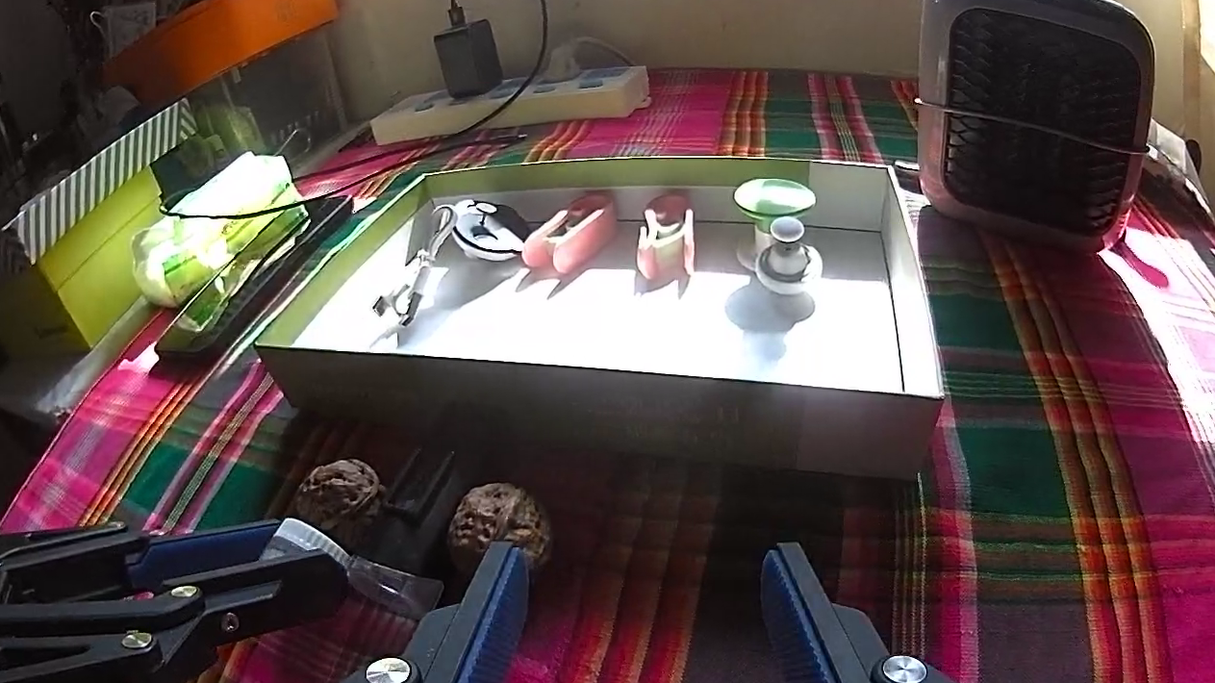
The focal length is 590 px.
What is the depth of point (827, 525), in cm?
15.9
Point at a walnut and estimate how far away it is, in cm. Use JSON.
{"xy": [496, 511], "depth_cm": 15.0}
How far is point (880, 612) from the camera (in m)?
0.139
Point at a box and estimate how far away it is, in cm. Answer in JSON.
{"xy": [689, 381], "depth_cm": 15.6}
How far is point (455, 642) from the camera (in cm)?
8.4
